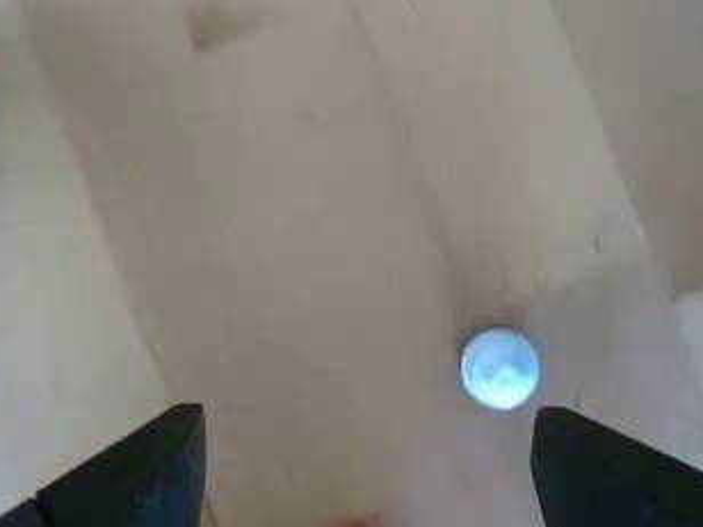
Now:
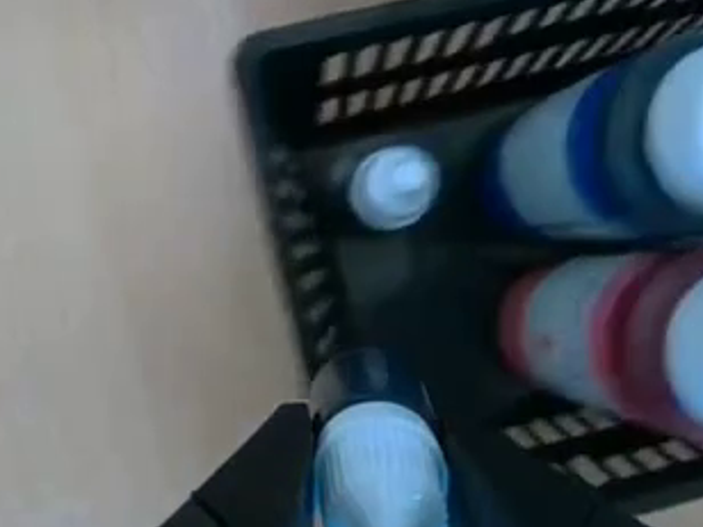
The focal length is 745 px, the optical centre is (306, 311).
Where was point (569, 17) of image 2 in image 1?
out of view
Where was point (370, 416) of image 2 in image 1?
moved
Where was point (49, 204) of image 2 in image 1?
out of view
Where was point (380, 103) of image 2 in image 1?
out of view
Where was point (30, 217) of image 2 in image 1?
out of view
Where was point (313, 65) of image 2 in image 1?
out of view
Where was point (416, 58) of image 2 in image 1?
out of view
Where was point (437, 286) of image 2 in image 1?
out of view
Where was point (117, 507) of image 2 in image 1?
out of view
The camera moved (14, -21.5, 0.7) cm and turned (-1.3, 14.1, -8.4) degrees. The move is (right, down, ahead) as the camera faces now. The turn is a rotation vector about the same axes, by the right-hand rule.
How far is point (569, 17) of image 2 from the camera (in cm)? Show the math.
In image 1: out of view, so can't triangulate
Depth ≈ 15.9 cm
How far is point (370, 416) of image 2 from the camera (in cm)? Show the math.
In image 1: it moved, so can't triangulate
Depth ≈ 9.3 cm
